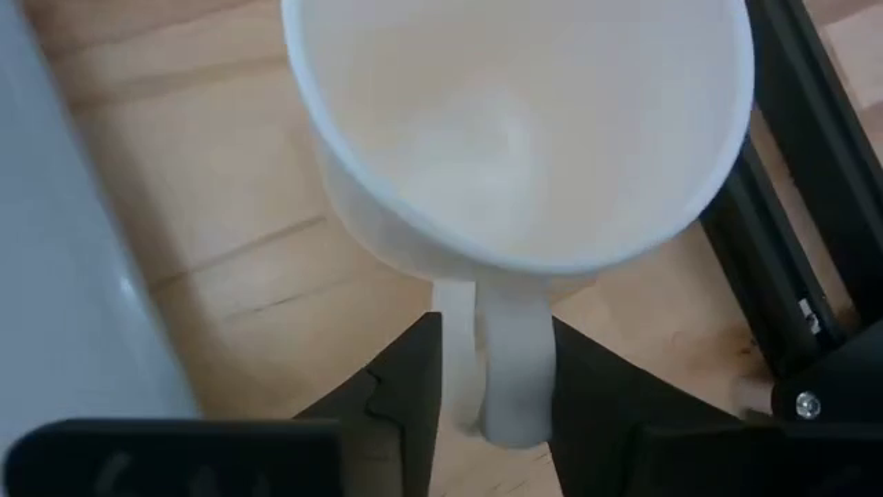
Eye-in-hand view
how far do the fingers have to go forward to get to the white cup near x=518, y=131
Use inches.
1.8 in

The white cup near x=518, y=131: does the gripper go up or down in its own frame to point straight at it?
up

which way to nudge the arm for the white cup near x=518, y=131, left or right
right

